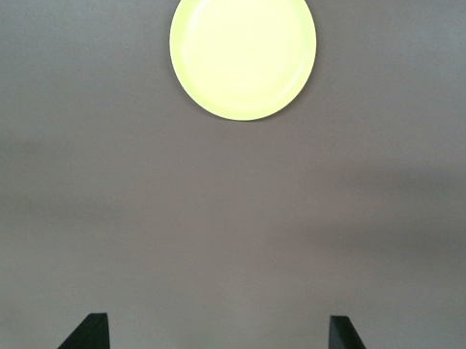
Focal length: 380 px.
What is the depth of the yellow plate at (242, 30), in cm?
48.5
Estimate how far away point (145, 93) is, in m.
0.511
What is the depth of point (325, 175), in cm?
53.3
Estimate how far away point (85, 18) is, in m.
0.487
